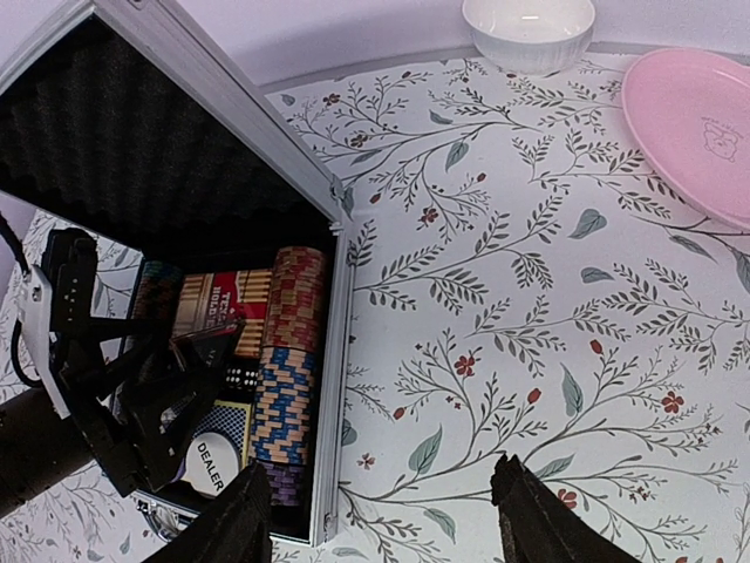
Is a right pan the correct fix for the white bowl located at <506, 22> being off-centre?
Yes
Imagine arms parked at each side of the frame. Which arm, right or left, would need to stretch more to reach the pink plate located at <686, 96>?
Left
